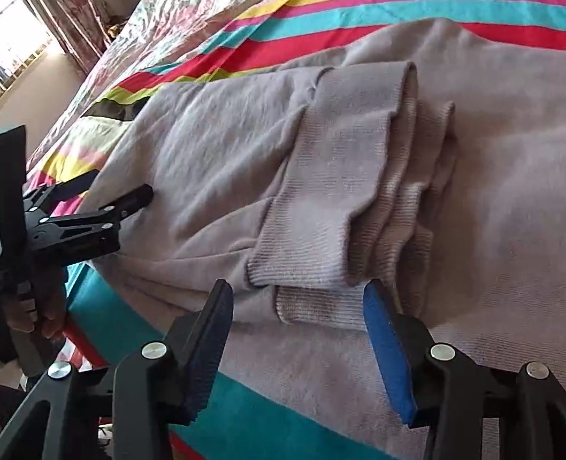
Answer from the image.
Compute the norm of the vector from the surface at (179, 5) to the spot located at (333, 196). Give it in centimetres. A rough figure will do. Answer: 169
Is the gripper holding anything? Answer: Its fingers are open and not gripping anything, though they are right by the grey fabric and may be touching it.
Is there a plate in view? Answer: No, there is no plate in view.
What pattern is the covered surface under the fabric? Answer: It is a cloth with colourful stripes, including red, teal, yellow and white.
